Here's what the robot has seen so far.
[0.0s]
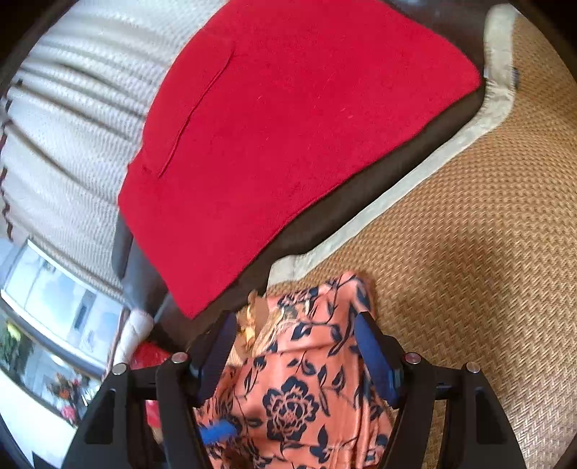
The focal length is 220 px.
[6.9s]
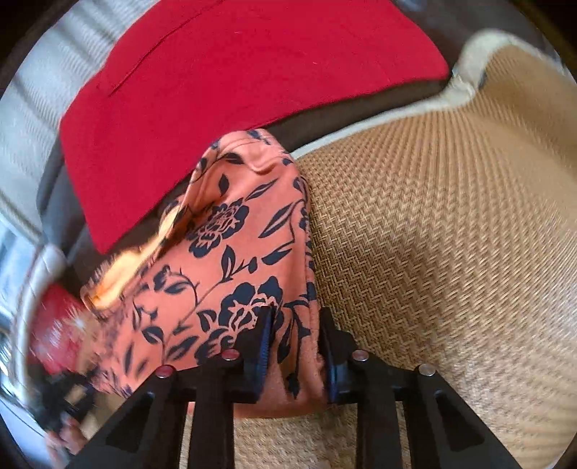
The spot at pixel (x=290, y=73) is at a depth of 0.271m.
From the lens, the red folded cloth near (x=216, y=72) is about 0.274m away.
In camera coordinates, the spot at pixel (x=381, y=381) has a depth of 0.063m.
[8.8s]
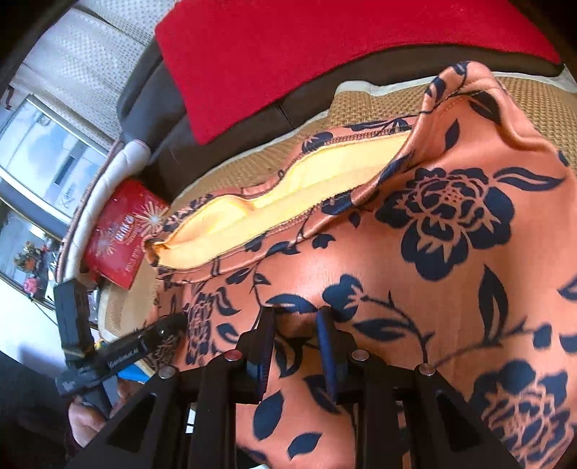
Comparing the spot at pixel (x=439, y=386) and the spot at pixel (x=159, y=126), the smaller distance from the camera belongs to the spot at pixel (x=439, y=386).
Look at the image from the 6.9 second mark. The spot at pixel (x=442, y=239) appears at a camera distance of 0.137m.
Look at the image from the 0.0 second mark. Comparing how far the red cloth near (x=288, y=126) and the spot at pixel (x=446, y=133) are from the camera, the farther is the red cloth near (x=288, y=126).
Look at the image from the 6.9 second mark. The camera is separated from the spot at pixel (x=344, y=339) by 0.091m.
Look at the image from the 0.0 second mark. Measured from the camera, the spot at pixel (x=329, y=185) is 0.334m away.
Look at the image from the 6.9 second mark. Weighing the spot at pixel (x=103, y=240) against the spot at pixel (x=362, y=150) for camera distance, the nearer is the spot at pixel (x=362, y=150).
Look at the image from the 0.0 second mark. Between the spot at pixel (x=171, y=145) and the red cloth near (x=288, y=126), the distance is 0.300m.
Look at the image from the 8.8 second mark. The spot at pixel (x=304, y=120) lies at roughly 0.375m from the camera.
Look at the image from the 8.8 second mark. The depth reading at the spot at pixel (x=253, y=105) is 0.376m.
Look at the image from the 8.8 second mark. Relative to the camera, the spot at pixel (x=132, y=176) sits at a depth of 0.535m.
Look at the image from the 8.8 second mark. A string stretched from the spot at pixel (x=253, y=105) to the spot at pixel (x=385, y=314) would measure 0.447m.
